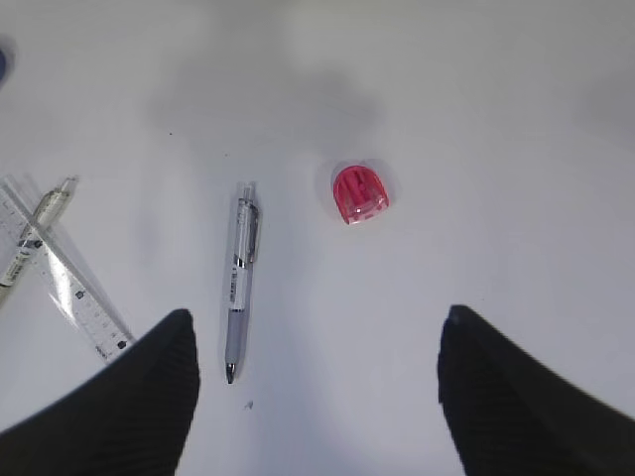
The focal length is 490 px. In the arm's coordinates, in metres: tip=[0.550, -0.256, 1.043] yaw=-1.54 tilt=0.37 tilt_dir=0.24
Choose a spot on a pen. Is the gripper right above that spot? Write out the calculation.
Pen: pixel (248, 215)
Going straight down, the gripper lands at: (335, 230)
Error right in the picture ~ -0.066 m
Error up in the picture ~ 0.012 m
Picture right, in the arm's axes = (cos(yaw), sin(yaw)) = (cos(-1.54), sin(-1.54)) = (0.031, -1.000)
Picture up, in the arm's axes = (-sin(yaw), cos(yaw)) = (1.000, 0.031)
Move = error right * picture right + error up * picture up = -0.066 * (0.031, -1.000) + 0.012 * (1.000, 0.031) = (0.010, 0.066) m
Goal = tip + move = (0.550, -0.256) + (0.010, 0.066) = (0.560, -0.190) m
Distance to move = sqrt(0.010**2 + 0.066**2) = 0.067 m
Lined up (within 0.02 m)? 0.067 >= 0.02, so no
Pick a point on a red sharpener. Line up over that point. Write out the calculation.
Red sharpener: pixel (360, 195)
Going straight down, the gripper lands at: (335, 230)
Error right in the picture ~ 0.019 m
Error up in the picture ~ 0.026 m
Picture right, in the arm's axes = (cos(yaw), sin(yaw)) = (cos(-1.54), sin(-1.54)) = (0.031, -1.000)
Picture up, in the arm's axes = (-sin(yaw), cos(yaw)) = (1.000, 0.031)
Move = error right * picture right + error up * picture up = 0.019 * (0.031, -1.000) + 0.026 * (1.000, 0.031) = (0.027, -0.018) m
Goal = tip + move = (0.550, -0.256) + (0.027, -0.018) = (0.577, -0.274) m
Distance to move = sqrt(0.027**2 + (-0.018)**2) = 0.032 m
Already lined up (within 0.02 m)? 0.032 >= 0.02, so no
